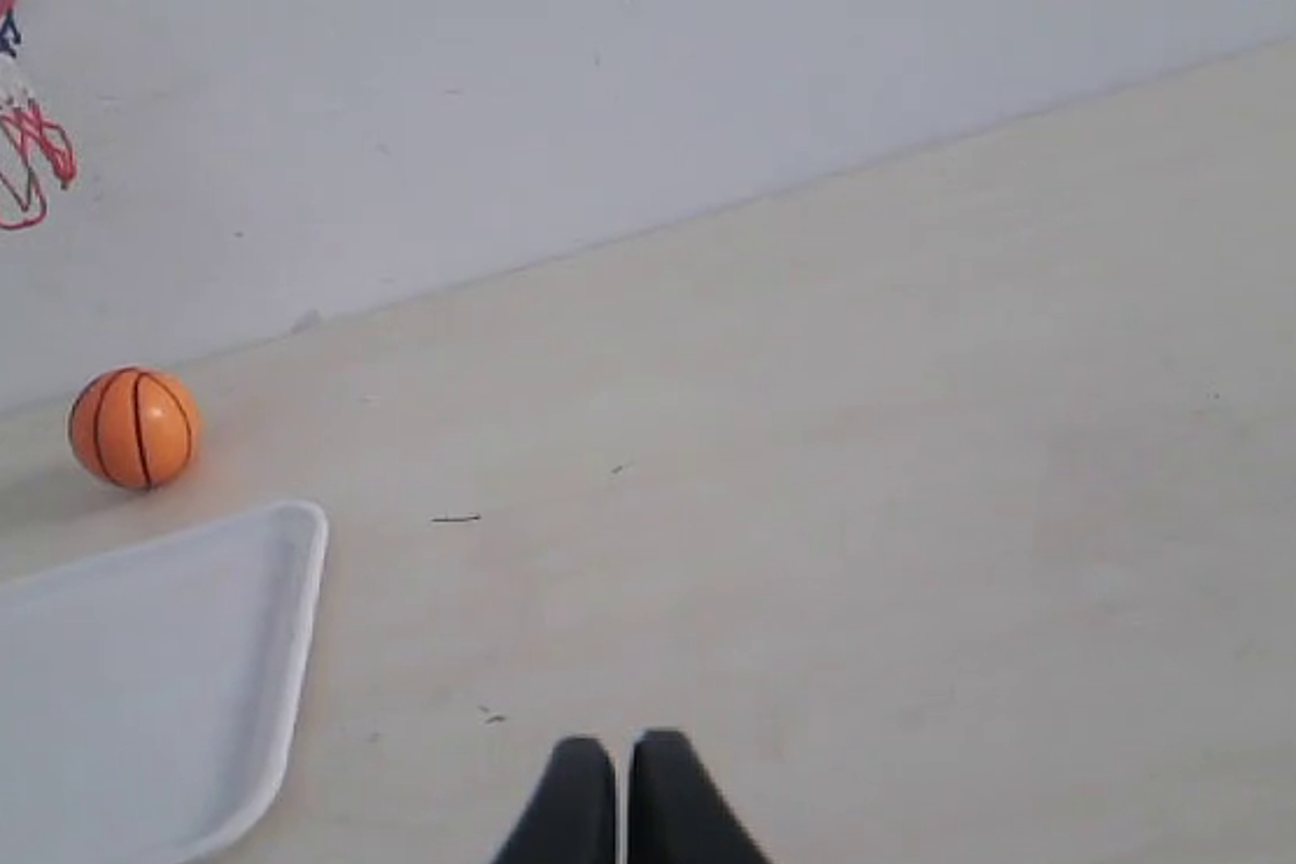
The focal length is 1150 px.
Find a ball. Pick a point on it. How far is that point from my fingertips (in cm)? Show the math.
Where the fingertips would meet: pixel (614, 818), depth ≈ 12.0 cm
Ball: pixel (134, 427), depth ≈ 54.3 cm
Forward = object depth - fingertip depth = 54.3 - 12.0 = 42.3 cm
Right of the fingertips ≈ -22.7 cm
Down from the fingertips ≈ -7.3 cm
Straight-line distance = sqrt(forward^2 + right^2 + down^2) = sqrt(42.3^2 + (-22.7)^2 + (-7.3)^2) = 48.6 cm
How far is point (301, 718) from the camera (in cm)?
41.1
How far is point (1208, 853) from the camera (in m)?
0.277
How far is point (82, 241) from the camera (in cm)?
65.2
